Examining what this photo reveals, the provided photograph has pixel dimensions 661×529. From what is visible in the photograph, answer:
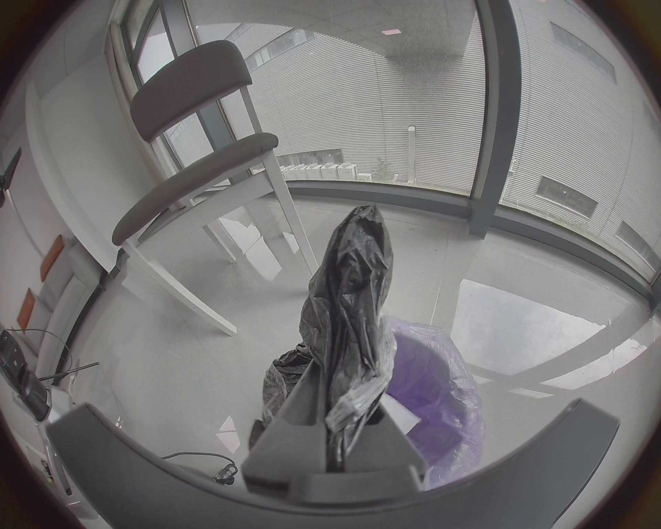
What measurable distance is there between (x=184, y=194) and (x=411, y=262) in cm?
59.9

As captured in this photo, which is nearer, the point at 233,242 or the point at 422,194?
the point at 422,194

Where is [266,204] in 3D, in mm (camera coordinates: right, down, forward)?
(-390, -374, 1040)

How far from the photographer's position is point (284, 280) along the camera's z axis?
612mm

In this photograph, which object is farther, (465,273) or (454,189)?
(454,189)

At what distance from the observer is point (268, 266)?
2.237 feet

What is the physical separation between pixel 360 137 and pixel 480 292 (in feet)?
2.428

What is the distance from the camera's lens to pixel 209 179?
22.3cm

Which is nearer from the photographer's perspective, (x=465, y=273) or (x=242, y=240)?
(x=465, y=273)

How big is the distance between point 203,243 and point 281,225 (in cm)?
53.9

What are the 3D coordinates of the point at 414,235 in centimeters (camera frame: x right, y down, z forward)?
(31.4, -11.2, 62.1)

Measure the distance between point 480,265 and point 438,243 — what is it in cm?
16.1

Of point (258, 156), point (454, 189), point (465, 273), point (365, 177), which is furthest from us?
point (365, 177)

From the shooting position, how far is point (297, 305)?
21.20 inches

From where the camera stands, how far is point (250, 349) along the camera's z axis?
474mm

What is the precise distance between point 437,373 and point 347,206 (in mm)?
789

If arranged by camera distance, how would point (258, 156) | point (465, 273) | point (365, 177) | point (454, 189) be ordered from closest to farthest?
point (258, 156) → point (465, 273) → point (454, 189) → point (365, 177)

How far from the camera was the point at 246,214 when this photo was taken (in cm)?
102.7

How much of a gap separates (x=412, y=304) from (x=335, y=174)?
743 millimetres

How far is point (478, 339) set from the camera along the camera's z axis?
0.349m

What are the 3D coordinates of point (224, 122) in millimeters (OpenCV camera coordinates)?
(-672, -910, 853)

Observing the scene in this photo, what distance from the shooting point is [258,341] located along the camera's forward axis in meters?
0.485

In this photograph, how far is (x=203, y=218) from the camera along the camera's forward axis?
0.272 m
